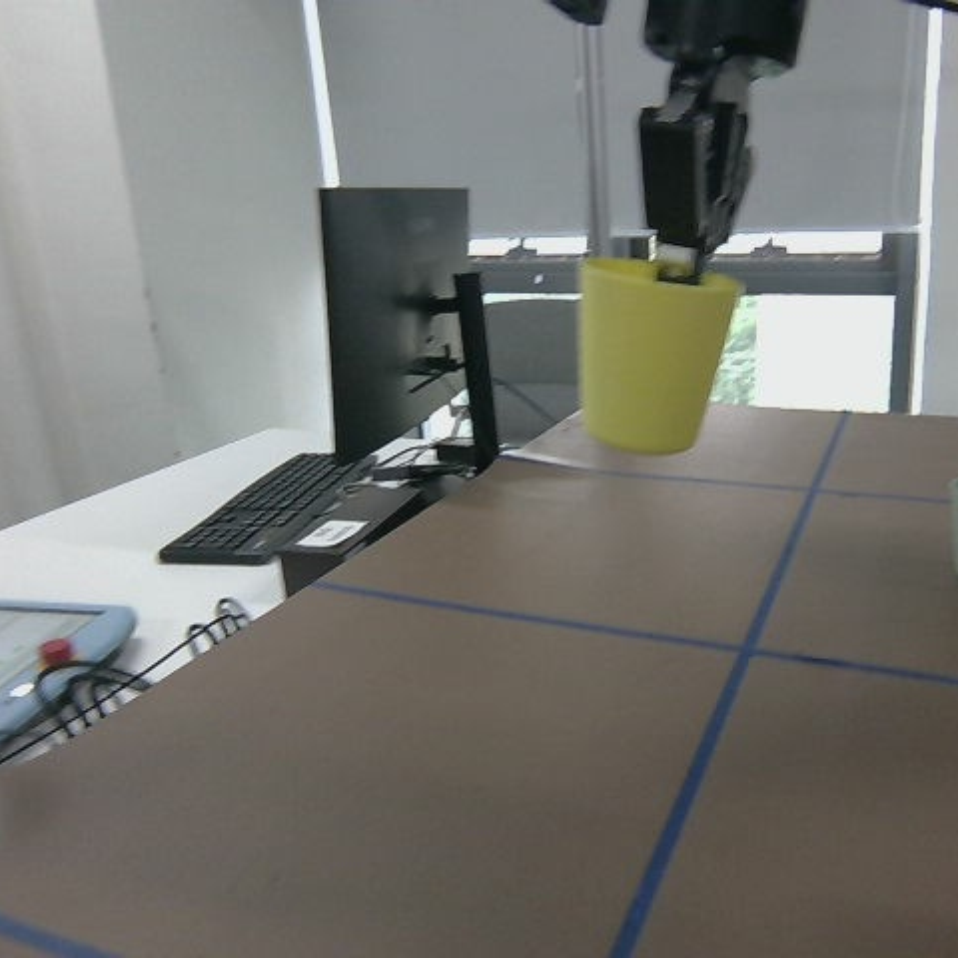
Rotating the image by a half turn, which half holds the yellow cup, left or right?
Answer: left
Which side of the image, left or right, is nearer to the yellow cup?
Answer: right
